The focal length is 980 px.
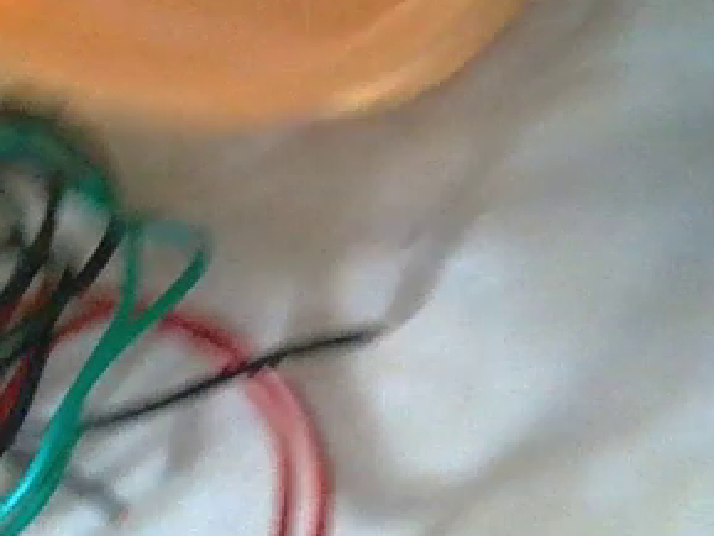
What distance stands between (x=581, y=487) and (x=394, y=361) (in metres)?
0.041

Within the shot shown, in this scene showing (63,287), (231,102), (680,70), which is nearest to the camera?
(231,102)

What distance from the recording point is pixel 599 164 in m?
0.177

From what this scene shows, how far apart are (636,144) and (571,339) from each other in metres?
0.036

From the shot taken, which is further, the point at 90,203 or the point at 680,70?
the point at 90,203

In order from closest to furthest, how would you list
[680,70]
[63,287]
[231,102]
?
[231,102], [680,70], [63,287]

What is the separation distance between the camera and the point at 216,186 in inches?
7.73

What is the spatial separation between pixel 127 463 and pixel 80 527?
0.019 metres

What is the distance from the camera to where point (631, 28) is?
6.91 inches

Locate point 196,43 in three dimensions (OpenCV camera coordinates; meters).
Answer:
(-0.032, -0.045, 0.195)

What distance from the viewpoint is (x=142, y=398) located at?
200 mm

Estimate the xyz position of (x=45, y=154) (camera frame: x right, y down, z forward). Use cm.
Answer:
(-6.6, -2.4, 20.4)

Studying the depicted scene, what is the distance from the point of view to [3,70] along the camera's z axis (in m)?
0.135

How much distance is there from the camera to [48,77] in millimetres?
133

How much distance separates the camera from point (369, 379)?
18.7 centimetres

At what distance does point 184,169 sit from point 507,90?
6.6 centimetres

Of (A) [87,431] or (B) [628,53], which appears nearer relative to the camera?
(B) [628,53]

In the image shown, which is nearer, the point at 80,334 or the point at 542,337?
the point at 542,337

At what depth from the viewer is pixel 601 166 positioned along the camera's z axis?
0.177 m

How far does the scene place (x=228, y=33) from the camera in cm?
19.4

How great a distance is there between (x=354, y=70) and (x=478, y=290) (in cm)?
7.1

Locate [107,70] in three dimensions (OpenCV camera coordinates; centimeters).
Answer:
(-3.5, -2.7, 13.4)
